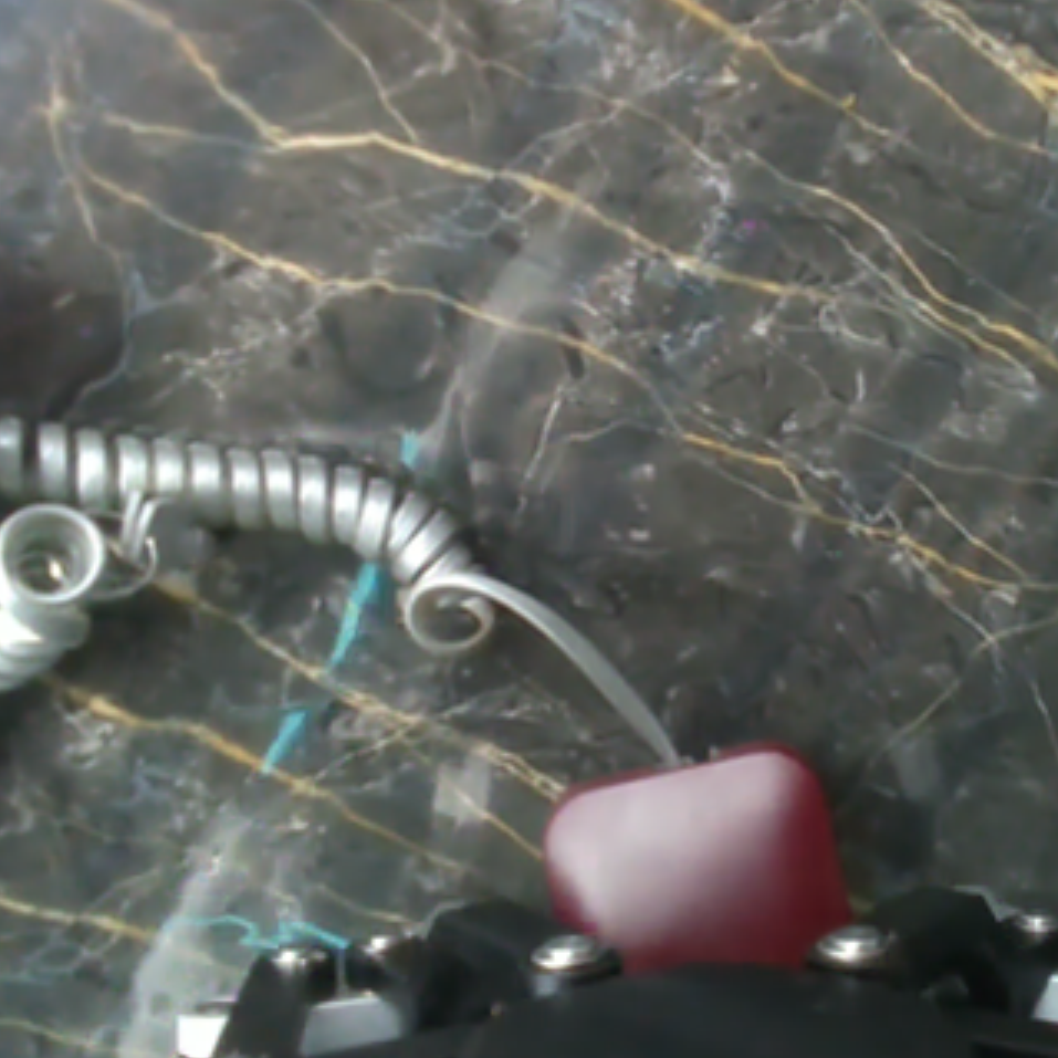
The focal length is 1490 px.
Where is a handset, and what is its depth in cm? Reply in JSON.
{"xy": [698, 860], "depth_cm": 23.9}
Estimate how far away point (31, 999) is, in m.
0.26
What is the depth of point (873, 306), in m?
0.25
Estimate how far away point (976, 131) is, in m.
0.24
